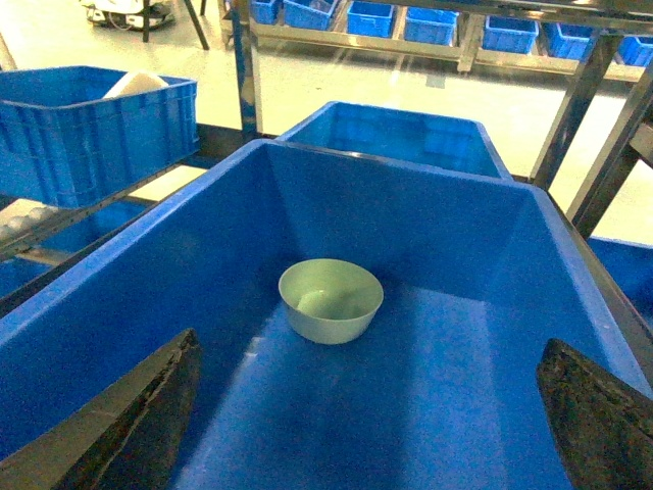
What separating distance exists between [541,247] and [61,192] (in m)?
0.70

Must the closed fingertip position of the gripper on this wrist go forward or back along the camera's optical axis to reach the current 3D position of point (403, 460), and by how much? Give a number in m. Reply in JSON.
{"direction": "forward", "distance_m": 0.252}

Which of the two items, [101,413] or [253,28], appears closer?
[101,413]

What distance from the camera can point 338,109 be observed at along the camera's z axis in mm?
886

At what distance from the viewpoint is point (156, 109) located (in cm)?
81.2

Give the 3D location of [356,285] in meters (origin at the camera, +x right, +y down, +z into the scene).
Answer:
(0.026, 0.041, 0.522)

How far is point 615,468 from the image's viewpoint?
0.253 ft

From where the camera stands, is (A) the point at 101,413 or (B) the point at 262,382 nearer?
(A) the point at 101,413

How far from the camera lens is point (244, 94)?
2.878ft

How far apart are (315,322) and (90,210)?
54.7cm

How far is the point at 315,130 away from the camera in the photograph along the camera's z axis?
0.76m

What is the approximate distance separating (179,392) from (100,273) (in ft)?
0.70

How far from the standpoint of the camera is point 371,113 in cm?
88.6

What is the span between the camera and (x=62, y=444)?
64mm

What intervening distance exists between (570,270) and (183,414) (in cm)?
32.9

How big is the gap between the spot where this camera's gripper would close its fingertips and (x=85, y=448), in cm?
6.2

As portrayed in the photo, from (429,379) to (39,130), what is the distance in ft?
2.13

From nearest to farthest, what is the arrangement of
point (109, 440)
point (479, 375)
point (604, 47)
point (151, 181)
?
1. point (109, 440)
2. point (479, 375)
3. point (604, 47)
4. point (151, 181)

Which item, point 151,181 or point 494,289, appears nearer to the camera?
point 494,289

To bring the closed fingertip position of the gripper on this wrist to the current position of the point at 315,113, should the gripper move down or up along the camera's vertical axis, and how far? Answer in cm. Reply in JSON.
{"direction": "up", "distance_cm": 29.0}

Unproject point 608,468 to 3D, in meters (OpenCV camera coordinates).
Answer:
(0.053, 0.042, 0.079)

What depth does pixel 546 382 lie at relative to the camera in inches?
4.07

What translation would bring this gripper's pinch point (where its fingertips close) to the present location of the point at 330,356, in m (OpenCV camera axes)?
(-0.015, 0.091, 0.345)

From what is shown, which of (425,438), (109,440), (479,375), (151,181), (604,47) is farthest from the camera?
(151,181)

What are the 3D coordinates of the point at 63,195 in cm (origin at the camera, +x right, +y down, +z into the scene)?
(-44.1, -9.3, 65.4)

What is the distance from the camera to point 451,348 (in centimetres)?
47.7

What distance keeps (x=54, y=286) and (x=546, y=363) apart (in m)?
0.26
